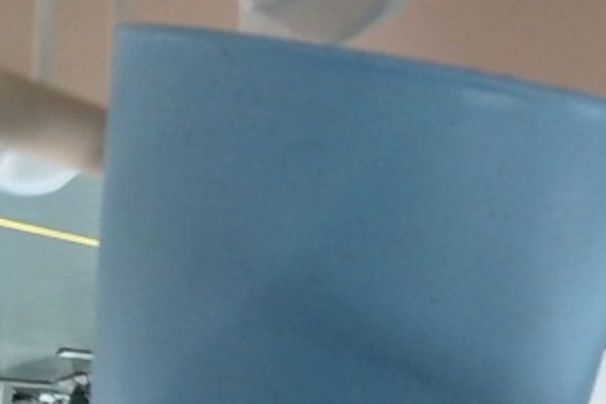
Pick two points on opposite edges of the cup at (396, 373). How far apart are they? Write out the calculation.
Real span ≈ 6.7 cm
Endpoints: (97, 346), (590, 392)
Apparent span = √((590 − 97)² + (392 − 346)²) = 495 px
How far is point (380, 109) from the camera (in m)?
0.081
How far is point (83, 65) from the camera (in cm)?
42.5
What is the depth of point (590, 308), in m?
0.099
